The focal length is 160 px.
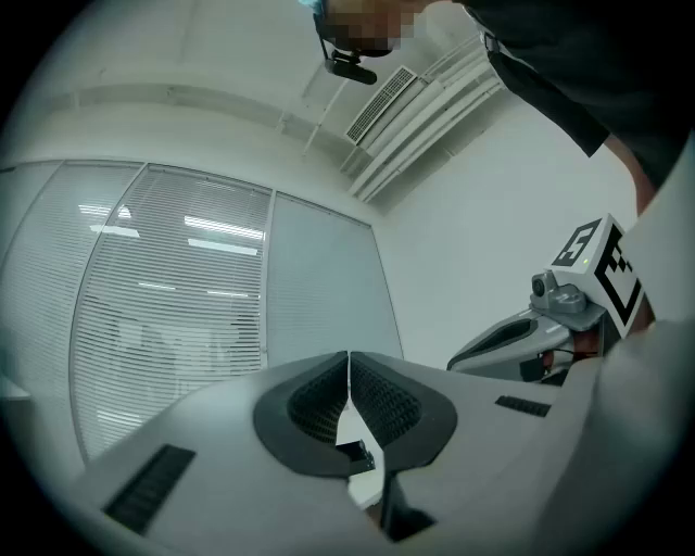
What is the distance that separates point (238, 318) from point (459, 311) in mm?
1513

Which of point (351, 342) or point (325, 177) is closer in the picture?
point (351, 342)

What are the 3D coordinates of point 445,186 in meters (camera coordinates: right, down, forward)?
(0.975, -0.907, 1.364)

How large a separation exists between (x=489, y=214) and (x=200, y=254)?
2.06 metres

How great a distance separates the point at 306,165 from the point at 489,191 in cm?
182.9

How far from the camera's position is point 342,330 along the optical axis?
1118 millimetres

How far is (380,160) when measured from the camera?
151.1cm

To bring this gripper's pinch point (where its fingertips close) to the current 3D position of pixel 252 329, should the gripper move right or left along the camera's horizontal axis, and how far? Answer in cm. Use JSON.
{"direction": "left", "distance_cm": 52.1}

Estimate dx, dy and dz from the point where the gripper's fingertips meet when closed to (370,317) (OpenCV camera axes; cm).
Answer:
(18.4, 28.0, 120.9)

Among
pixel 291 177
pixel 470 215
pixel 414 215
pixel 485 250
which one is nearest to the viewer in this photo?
pixel 485 250

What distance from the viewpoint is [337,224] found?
152.0 cm

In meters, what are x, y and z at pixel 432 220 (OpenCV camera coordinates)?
(0.821, -0.544, 1.432)

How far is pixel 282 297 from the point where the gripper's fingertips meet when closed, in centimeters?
95.1

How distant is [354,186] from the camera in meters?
1.80

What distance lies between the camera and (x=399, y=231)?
1.71m

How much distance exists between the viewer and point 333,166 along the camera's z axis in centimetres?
191.7

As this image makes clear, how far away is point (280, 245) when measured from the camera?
1088 mm

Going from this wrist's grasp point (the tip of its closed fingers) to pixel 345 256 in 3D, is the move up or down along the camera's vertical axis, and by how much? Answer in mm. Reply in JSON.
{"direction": "up", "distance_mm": 233}

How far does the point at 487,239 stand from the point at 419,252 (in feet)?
1.97

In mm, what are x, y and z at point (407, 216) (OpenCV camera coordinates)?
(652, -659, 1658)

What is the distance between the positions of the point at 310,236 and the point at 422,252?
3.394ft

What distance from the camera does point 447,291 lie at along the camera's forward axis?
1.23 meters

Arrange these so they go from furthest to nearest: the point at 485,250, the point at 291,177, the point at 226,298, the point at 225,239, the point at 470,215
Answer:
1. the point at 291,177
2. the point at 470,215
3. the point at 485,250
4. the point at 225,239
5. the point at 226,298

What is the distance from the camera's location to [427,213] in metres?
1.49

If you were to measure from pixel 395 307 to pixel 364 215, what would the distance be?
109.1 cm

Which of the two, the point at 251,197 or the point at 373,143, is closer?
the point at 251,197
